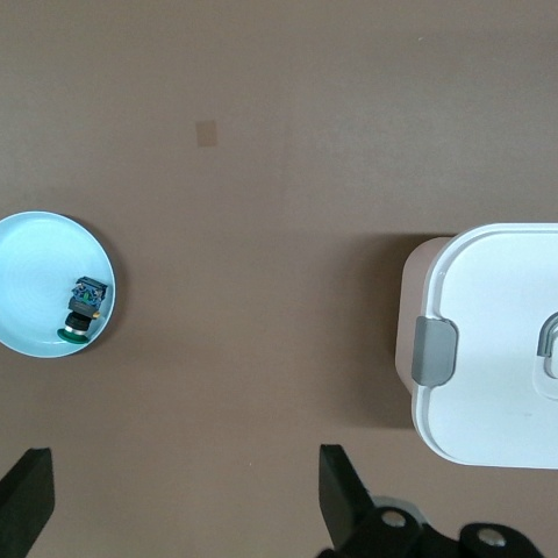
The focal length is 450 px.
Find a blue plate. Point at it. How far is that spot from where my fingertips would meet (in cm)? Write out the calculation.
Where the fingertips would meet: pixel (189, 454), depth ≈ 16.4 cm
Blue plate: pixel (29, 260), depth ≈ 57.2 cm
Ahead = object depth - fingertip depth = 57.2 - 16.4 = 40.8 cm
Right of the fingertips ≈ -22.9 cm
Down from the fingertips ≈ -9.2 cm
Total distance = sqrt(ahead^2 + right^2 + down^2) = sqrt(40.8^2 + (-22.9)^2 + (-9.2)^2) = 47.7 cm
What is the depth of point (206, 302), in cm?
57.6
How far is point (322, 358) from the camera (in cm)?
58.4
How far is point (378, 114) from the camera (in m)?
0.53
